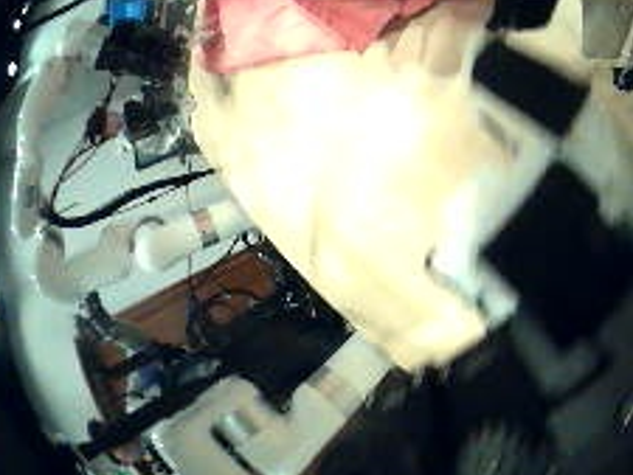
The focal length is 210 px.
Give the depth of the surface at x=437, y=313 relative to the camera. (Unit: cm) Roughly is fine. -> 21
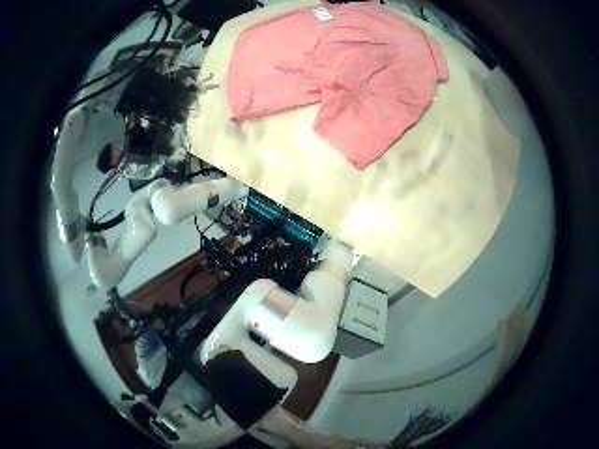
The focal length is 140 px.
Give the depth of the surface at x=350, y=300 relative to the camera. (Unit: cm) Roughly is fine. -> 101
